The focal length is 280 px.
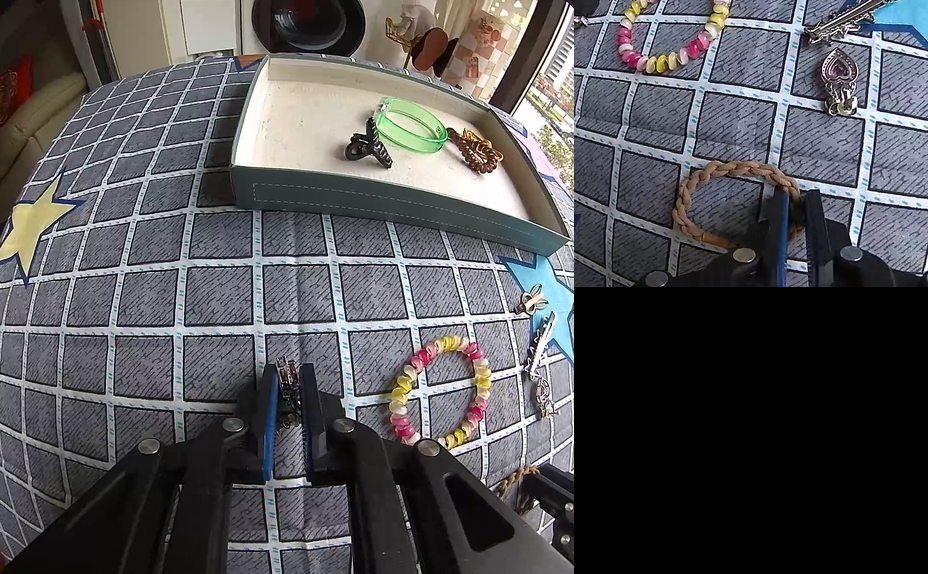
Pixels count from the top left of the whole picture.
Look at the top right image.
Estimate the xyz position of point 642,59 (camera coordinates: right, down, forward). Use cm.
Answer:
(-6.7, -5.0, 15.7)

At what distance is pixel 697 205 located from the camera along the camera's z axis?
0.470 ft

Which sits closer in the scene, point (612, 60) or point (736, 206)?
point (736, 206)

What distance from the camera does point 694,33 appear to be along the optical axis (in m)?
0.156

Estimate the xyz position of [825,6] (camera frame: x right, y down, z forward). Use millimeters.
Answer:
(41, -78, 144)

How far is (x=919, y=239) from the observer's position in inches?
4.72

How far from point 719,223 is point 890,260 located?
89 mm

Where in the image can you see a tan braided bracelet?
[709,177]

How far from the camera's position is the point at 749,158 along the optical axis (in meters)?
0.141

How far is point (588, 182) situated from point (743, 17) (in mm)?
138

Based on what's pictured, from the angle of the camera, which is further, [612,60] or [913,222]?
[612,60]

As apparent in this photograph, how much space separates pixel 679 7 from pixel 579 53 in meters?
0.085

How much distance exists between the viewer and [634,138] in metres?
0.154

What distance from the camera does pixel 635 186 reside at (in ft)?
0.495

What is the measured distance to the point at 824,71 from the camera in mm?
138

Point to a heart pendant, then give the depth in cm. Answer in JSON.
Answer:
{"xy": [840, 79], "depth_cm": 13.7}

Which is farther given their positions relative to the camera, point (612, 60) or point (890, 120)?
point (612, 60)

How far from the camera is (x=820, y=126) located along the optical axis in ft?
0.447

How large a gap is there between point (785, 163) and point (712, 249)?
0.059m
